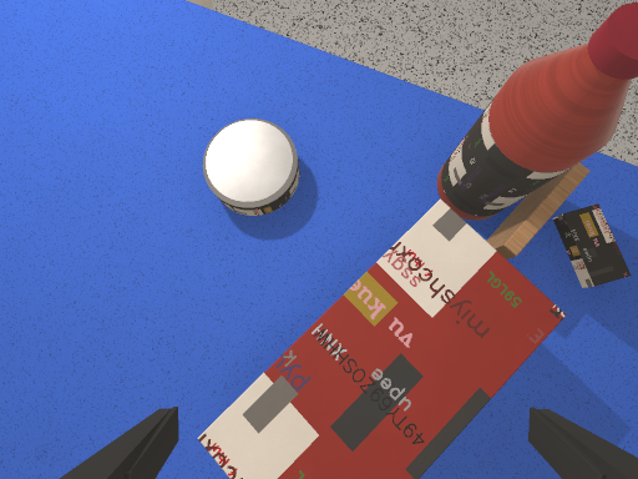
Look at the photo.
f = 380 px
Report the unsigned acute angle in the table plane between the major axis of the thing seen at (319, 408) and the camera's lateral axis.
44°.

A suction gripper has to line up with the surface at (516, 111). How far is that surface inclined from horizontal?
62°.

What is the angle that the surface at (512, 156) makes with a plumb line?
0°.

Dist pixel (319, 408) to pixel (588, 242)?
273 millimetres.

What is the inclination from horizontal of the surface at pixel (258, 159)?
0°.

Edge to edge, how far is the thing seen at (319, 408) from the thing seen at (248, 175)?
99 millimetres.

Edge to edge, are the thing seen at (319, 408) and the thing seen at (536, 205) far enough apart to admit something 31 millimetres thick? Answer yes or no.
No.

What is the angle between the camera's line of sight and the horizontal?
78°.

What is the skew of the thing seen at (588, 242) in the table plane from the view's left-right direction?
74°.

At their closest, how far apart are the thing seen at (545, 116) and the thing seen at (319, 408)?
36 millimetres.

